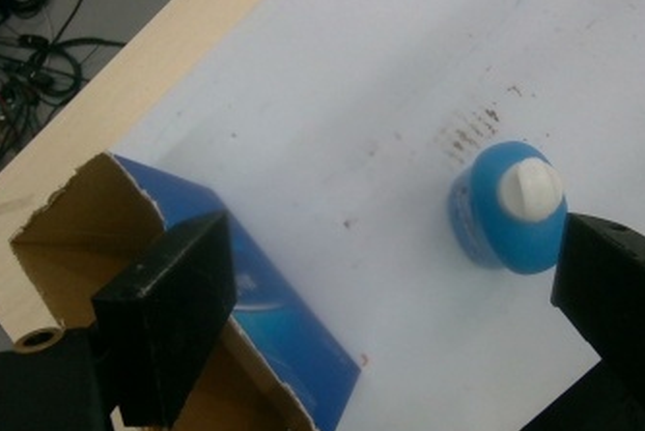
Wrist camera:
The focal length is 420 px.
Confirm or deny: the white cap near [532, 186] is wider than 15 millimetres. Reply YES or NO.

YES

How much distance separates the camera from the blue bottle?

The blue bottle is at a depth of 226 millimetres.

